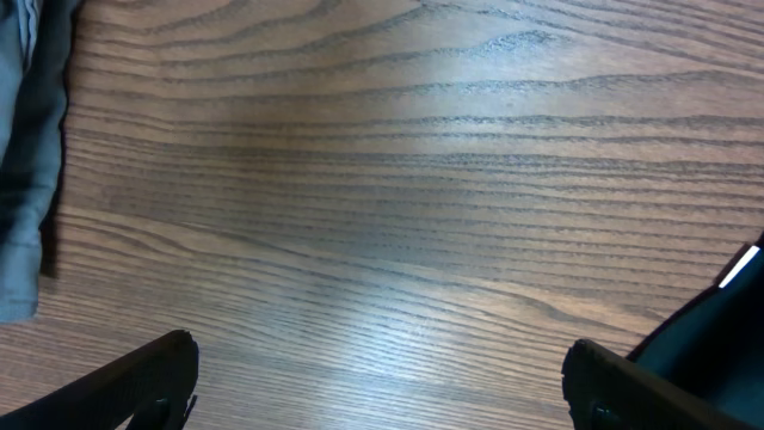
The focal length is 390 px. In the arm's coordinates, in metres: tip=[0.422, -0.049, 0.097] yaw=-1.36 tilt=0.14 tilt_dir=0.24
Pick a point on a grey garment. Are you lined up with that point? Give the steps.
Grey garment: at (28, 130)
Where the gripper would land: (383, 220)
Error right in the picture ~ -0.157 m
Error up in the picture ~ 0.044 m
Picture right, in the arm's axes = (cos(yaw), sin(yaw)) = (cos(-1.36), sin(-1.36)) = (0.209, -0.978)
Picture up, in the arm's axes = (-sin(yaw), cos(yaw)) = (0.978, 0.209)
Move = error right * picture right + error up * picture up = -0.157 * (0.209, -0.978) + 0.044 * (0.978, 0.209) = (0.010, 0.163) m
Goal = tip + move = (0.422, -0.049) + (0.010, 0.163) = (0.432, 0.114) m
Length of the move = sqrt(0.010**2 + 0.163**2) = 0.163 m
Lined up (within 0.02 m)? 0.163 >= 0.02, so no
